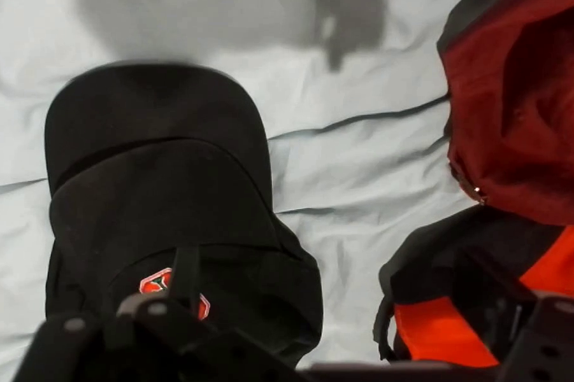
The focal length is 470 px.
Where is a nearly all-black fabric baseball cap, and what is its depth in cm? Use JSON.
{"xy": [157, 153], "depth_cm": 31.4}
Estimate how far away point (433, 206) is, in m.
0.360
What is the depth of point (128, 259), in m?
0.325
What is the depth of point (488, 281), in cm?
13.8
